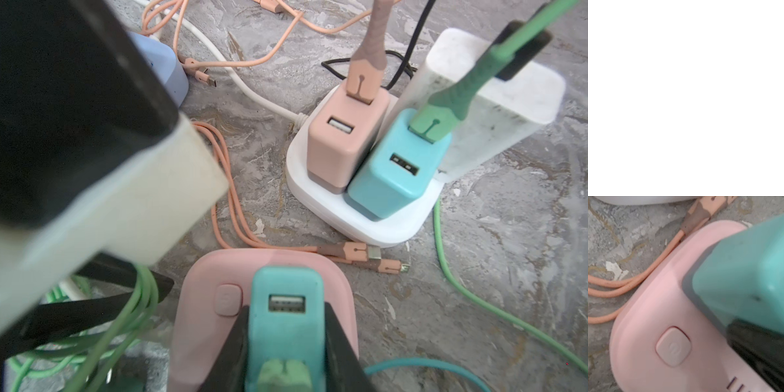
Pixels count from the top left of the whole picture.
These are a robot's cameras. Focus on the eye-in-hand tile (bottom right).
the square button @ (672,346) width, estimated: 0.6 in
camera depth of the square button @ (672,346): 3.4 in
